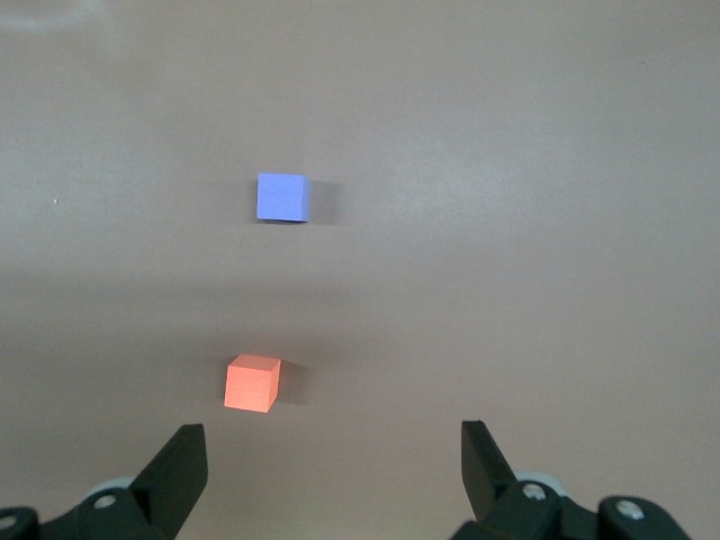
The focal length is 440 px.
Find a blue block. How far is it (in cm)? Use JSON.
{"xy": [284, 194], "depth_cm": 57.2}
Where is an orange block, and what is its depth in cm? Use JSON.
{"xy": [253, 376], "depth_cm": 60.5}
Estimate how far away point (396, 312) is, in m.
0.647
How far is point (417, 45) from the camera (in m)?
0.600
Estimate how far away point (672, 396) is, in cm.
64.5
